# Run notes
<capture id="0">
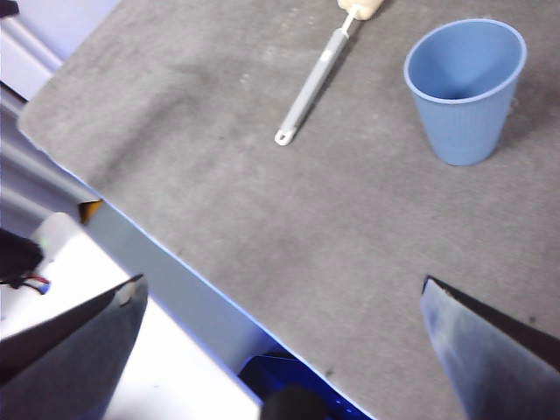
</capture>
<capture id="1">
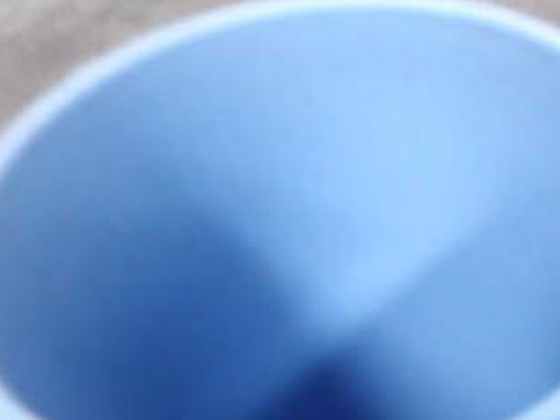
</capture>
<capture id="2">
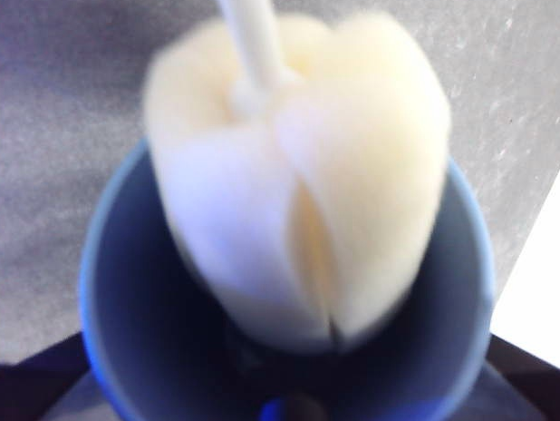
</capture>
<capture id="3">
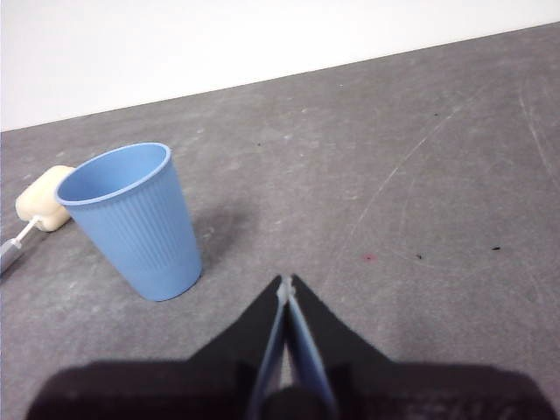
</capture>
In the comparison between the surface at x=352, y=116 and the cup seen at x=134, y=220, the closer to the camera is the cup seen at x=134, y=220.
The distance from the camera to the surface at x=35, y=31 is 735 millimeters.
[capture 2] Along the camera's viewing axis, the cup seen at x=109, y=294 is 77 millimeters out.
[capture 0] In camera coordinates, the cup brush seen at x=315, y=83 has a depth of 473 millimeters.
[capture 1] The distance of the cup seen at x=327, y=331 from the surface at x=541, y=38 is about 73 millimeters.
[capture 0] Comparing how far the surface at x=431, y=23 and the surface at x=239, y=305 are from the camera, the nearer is the surface at x=239, y=305.
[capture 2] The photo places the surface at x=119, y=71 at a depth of 140 millimeters.
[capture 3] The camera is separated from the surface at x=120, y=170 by 321 millimeters.
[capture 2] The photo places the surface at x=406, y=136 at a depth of 91 millimeters.
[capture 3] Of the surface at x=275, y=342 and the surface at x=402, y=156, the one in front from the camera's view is the surface at x=275, y=342.
